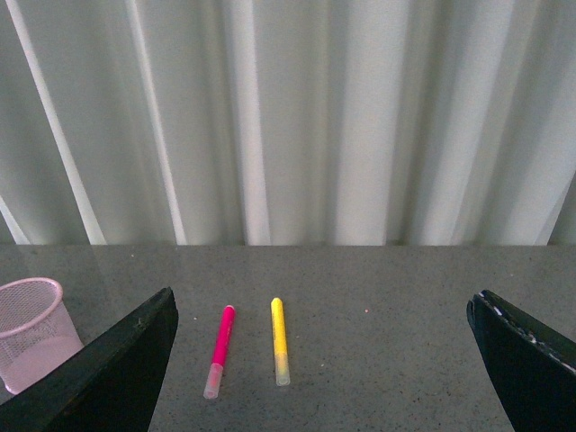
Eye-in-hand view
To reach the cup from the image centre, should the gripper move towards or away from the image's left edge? Towards
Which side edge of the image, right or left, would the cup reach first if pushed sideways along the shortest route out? Left
